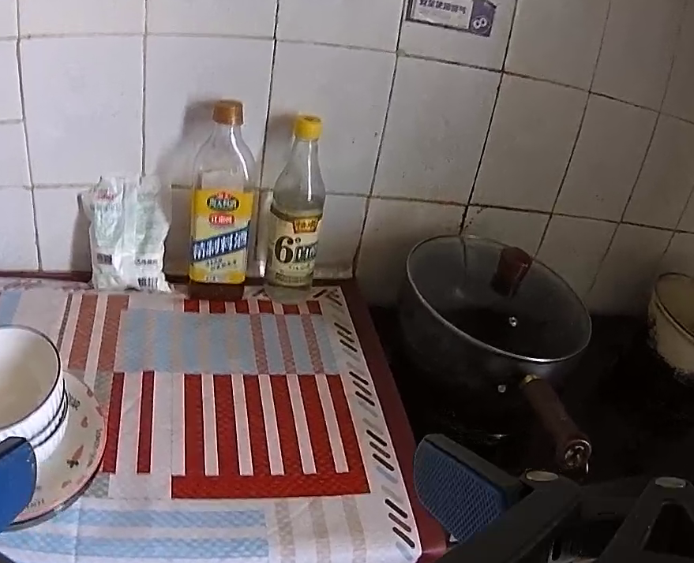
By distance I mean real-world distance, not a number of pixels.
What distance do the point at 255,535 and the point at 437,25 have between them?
61.4 cm

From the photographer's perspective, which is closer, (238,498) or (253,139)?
(238,498)

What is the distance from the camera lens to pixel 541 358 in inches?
24.25

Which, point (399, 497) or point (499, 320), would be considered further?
point (499, 320)

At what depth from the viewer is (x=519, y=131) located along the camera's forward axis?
801 millimetres

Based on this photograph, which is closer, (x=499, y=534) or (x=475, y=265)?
(x=499, y=534)

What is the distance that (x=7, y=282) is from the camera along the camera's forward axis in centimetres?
70.5

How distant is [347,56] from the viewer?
686 mm

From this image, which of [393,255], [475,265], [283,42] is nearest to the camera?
[283,42]

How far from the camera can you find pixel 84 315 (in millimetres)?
687

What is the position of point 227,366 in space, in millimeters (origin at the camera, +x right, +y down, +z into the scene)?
(-137, 98, 667)

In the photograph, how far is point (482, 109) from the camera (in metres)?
0.768

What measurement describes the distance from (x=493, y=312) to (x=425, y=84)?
29.9 cm

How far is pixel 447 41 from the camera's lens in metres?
0.701

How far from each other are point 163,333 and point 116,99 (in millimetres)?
293

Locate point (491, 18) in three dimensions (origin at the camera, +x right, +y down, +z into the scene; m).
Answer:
(0.199, -0.336, 0.695)

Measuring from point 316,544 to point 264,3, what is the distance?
579mm

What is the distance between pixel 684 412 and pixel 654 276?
301 millimetres

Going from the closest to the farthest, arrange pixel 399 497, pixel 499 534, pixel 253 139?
pixel 499 534 < pixel 399 497 < pixel 253 139

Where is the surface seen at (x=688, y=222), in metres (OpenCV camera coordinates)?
(0.658, -0.116, 0.984)

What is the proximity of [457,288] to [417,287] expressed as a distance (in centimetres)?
5.8

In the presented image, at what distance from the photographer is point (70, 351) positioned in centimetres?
63.0

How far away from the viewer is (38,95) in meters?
0.613
